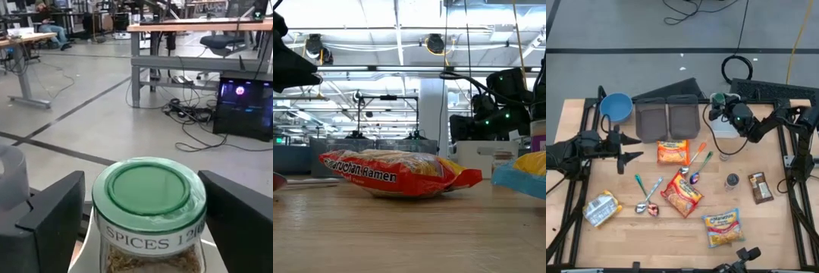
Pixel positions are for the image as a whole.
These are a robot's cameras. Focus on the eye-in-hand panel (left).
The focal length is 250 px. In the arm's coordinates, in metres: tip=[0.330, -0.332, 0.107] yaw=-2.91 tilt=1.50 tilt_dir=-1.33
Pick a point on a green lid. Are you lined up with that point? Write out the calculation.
Green lid: pixel (149, 199)
Where the gripper would land if it went straight down: (140, 179)
Offset right in the picture ≈ 0.002 m
Offset up in the picture ≈ -0.022 m
Picture right, in the arm's axes = (cos(yaw), sin(yaw)) = (cos(-2.91), sin(-2.91)) = (-0.973, -0.230)
Picture up, in the arm's axes = (-sin(yaw), cos(yaw)) = (0.230, -0.973)
Move = offset right × picture right + offset up × picture up = 0.002 × (-0.973, -0.230) + (-0.022) × (0.230, -0.973) = (-0.007, 0.021) m
Goal = tip + move = (0.330, -0.332) + (-0.007, 0.021) = (0.323, -0.311) m
Length of the move = √((-0.007)² + 0.021²) = 0.022 m
Lined up (within 0.02 m)? 0.022 ≥ 0.02, so no
